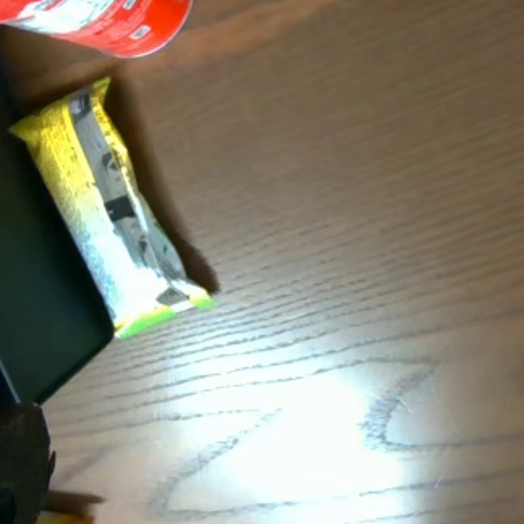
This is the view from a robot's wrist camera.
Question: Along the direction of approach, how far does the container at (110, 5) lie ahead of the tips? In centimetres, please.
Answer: 13.3 centimetres

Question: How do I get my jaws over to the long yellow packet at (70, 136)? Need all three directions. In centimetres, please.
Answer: 10.6 centimetres to the left / 1.7 centimetres up / 17.2 centimetres forward

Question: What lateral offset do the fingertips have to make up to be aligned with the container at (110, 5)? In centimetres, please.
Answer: 6.6 centimetres to the left

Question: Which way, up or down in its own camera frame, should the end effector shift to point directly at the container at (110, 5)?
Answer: Up

